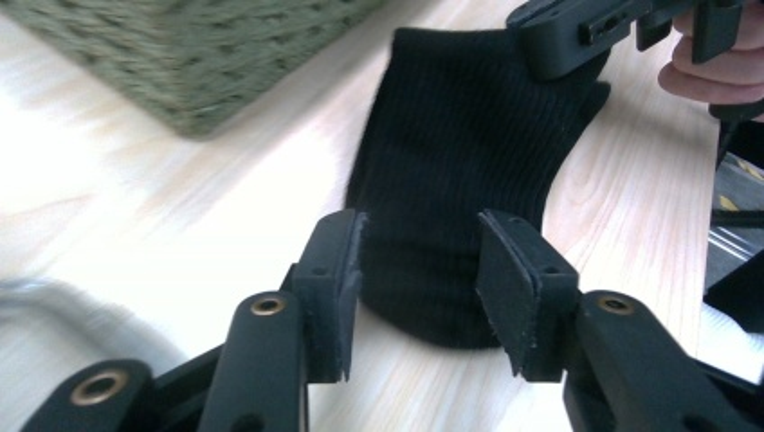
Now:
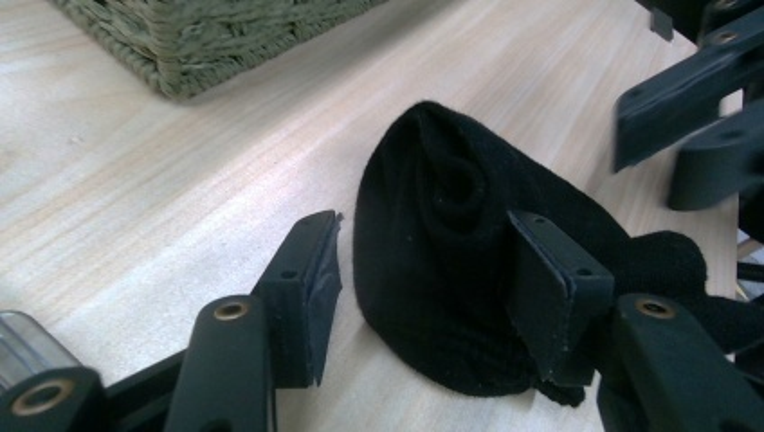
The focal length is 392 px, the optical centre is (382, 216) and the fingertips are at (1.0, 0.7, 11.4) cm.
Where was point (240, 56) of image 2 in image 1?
[241, 95]
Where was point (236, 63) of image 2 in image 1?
[239, 101]
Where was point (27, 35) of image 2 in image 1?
[81, 104]
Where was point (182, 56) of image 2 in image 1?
[197, 104]
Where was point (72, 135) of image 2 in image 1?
[124, 177]
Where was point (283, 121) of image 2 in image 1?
[283, 141]
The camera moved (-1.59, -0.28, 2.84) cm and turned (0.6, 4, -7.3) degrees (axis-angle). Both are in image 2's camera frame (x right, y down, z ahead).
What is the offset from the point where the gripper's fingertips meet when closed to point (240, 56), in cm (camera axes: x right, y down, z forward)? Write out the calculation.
Match in image 1: (241, 95)
Lens distortion: small
Corrected for the turn = (241, 95) rotated by (-0.6, -4, 7.3) degrees = (227, 77)
Disparity in y = 77 - 56 = 21 px
Pixels from centre = 77 - 216 = -139 px
Depth = (focal length * move down - pixels from centre * move ahead) / disparity = (392 * (-0.28) - (-139) * 2.84) / 21 = (-109.76 - (-394.76)) / 21 = 285 / 21 = 13.6 cm
Right of the camera = (x - centre x) * depth / focal length = (240 - 382) * 13.6 / 392 = -4.9 cm
Down from the camera = (y - centre y) * depth / focal length = (56 - 216) * 13.6 / 392 = -5.6 cm
From the fingertips = (right, down, depth) - fingertips = (-4.9, -5.6, 13.6) - (1.0, 0.7, 11.4) = (-5.9, -6.3, 2.2) cm
If I closed now, would that point be between the fingertips? no
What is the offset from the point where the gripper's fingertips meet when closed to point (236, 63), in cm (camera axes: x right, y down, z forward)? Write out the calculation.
Match in image 1: (239, 101)
Lens distortion: small
Corrected for the turn = (239, 101) rotated by (-0.6, -4, 7.3) degrees = (224, 83)
Disparity in y = 83 - 63 = 20 px
Pixels from centre = 83 - 216 = -133 px
Depth = (focal length * move down - pixels from centre * move ahead) / disparity = (392 * (-0.28) - (-133) * 2.84) / 20 = (-109.76 - (-377.72)) / 20 = 267.96 / 20 = 13.4 cm
Right of the camera = (x - centre x) * depth / focal length = (236 - 382) * 13.4 / 392 = -5.0 cm
Down from the camera = (y - centre y) * depth / focal length = (63 - 216) * 13.4 / 392 = -5.2 cm
From the fingertips = (right, down, depth) - fingertips = (-5.0, -5.2, 13.4) - (1.0, 0.7, 11.4) = (-6.0, -5.9, 2.0) cm
If I closed now, would that point be between the fingertips? no
